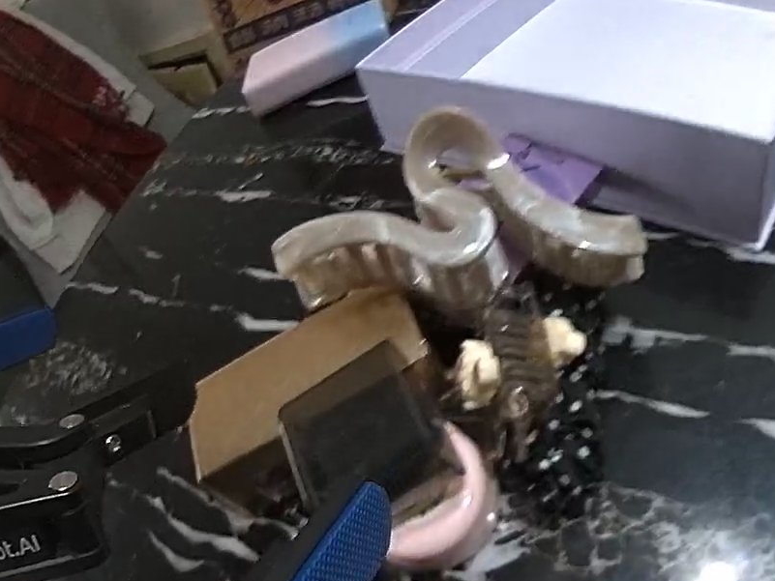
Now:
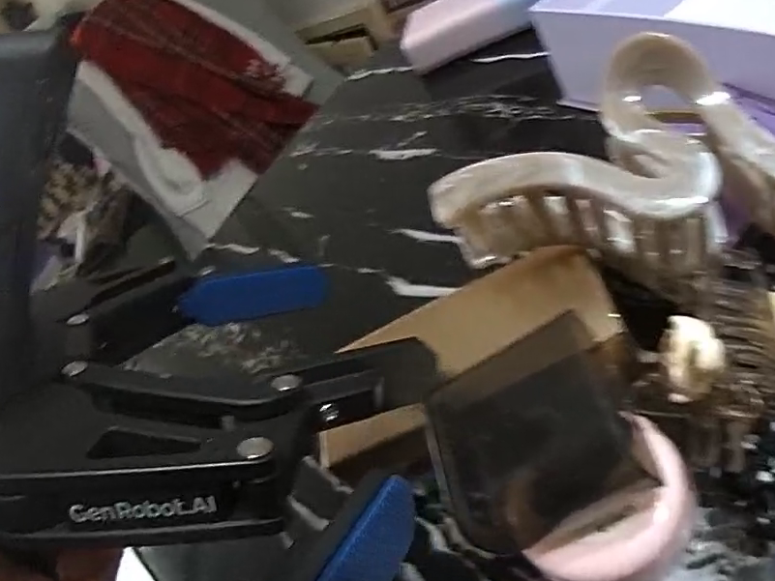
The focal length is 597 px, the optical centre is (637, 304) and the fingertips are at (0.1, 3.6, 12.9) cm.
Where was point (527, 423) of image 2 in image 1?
[358, 432]
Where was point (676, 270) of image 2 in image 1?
[469, 302]
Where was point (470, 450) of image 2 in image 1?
[315, 456]
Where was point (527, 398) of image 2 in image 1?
[357, 411]
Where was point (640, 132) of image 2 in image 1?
[435, 193]
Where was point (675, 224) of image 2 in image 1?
[463, 269]
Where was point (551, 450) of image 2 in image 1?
[378, 452]
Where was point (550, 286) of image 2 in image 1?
[370, 320]
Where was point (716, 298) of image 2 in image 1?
[499, 324]
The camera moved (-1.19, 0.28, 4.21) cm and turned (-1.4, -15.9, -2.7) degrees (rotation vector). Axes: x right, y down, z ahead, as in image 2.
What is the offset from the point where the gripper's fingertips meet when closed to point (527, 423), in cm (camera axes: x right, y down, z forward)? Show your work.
Match in image 1: (358, 432)
Lens distortion: too large to triangulate
Depth by eye ≈ 13.7 cm
Right of the camera = (x - centre x) × depth / focal length = (527 - 637) × 13.7 / 597 = -2.5 cm
Down from the camera = (y - centre y) × depth / focal length = (423 - 304) × 13.7 / 597 = 2.7 cm
Offset = (right, down, depth) - fingertips = (-2.5, 2.7, 13.7) - (0.1, 3.6, 12.9) = (-2.6, -0.9, 0.8) cm
Would the fingertips close on that exact spot? maybe
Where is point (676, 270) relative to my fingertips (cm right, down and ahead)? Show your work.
Match in image 1: (469, 302)
Lens distortion: too large to triangulate
Depth by eye ≈ 16.5 cm
Right of the camera = (x - centre x) × depth / focal length = (676 - 637) × 16.5 / 597 = 1.1 cm
Down from the camera = (y - centre y) × depth / focal length = (270 - 304) × 16.5 / 597 = -0.9 cm
Offset = (right, down, depth) - fingertips = (1.1, -0.9, 16.5) - (0.1, 3.6, 12.9) = (1.0, -4.5, 3.6) cm
Would the fingertips close on that exact spot? no
